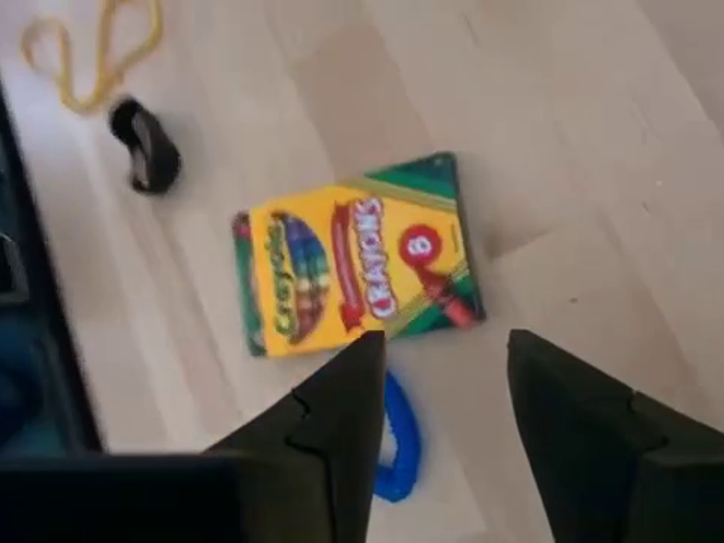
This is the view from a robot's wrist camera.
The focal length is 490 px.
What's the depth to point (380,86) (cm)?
22.1 cm
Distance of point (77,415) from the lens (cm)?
28.8 cm
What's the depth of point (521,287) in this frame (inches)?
7.5 in
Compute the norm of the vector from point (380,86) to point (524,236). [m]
0.094 m
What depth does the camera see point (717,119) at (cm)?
16.4 cm
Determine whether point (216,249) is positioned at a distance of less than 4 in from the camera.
no
